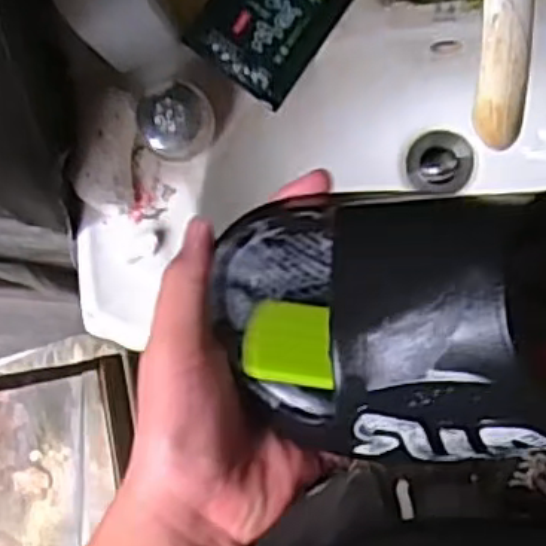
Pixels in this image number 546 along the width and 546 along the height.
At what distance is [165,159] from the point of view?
0.686m

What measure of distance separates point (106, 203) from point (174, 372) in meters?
0.347

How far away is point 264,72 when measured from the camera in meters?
0.678

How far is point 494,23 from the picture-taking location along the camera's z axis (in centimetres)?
41.9

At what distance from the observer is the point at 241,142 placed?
72.4 cm

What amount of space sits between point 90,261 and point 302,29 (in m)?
0.244

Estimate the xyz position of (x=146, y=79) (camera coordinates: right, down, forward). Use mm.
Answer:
(-96, -143, 672)

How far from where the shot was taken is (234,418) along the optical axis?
369 mm

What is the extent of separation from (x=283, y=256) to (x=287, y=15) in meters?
0.336

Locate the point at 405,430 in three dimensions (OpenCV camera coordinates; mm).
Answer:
(55, 65, 345)

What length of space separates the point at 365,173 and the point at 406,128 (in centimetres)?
5.3

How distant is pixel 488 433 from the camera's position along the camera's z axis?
1.104 feet

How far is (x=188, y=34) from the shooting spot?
675 mm

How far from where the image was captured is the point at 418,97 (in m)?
0.761

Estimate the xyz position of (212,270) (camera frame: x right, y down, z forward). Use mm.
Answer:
(-27, 0, 383)

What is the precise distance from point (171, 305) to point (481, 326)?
13.5 centimetres

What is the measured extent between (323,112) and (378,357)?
457 millimetres

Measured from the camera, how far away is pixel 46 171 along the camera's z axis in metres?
0.632
